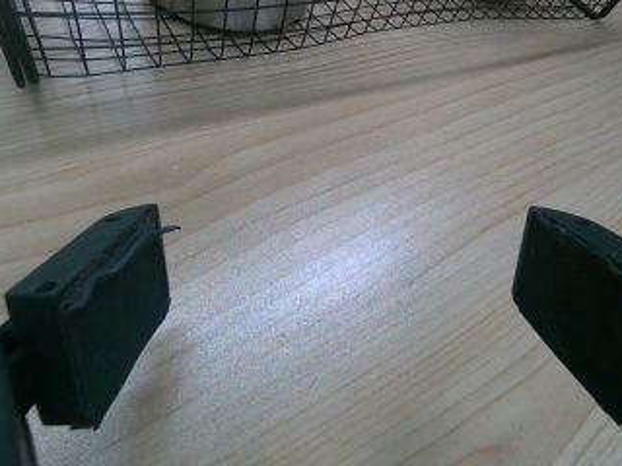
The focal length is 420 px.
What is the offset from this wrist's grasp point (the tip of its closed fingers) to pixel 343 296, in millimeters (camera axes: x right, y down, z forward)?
(-1, 14, 24)

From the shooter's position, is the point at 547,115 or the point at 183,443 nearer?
the point at 183,443

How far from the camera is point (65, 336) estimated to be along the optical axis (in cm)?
6.2

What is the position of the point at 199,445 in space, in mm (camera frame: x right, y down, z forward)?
(-28, 53, 105)

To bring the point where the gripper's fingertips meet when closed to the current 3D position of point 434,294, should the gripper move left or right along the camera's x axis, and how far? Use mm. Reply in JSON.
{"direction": "right", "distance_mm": 31}

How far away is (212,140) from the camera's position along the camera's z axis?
0.161 m

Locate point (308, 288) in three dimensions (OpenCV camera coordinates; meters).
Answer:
(-0.001, 0.018, 0.136)

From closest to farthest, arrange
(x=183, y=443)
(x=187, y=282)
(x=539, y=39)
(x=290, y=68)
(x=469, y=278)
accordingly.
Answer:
(x=183, y=443)
(x=187, y=282)
(x=469, y=278)
(x=290, y=68)
(x=539, y=39)

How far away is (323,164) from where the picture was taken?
167 mm

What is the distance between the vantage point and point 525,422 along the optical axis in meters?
0.126

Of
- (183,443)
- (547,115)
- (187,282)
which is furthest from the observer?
(547,115)

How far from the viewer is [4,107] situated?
0.149 m

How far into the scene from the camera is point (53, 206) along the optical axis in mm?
133

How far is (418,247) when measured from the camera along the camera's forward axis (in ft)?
0.506

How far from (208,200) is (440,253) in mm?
85

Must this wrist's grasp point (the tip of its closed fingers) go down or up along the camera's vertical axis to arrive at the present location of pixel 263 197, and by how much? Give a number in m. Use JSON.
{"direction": "up", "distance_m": 0.019}

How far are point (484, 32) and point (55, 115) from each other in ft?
0.785

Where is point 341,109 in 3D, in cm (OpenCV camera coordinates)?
(1.3, -5.5, 18.7)

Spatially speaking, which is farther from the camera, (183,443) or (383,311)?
(383,311)

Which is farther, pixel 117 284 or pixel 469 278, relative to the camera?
pixel 469 278

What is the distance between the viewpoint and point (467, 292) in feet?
0.485

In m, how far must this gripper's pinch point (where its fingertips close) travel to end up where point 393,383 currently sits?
0.042

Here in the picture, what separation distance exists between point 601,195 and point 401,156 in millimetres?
99

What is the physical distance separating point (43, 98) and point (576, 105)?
10.23 inches

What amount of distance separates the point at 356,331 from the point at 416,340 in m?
0.020

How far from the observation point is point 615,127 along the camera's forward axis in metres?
0.229
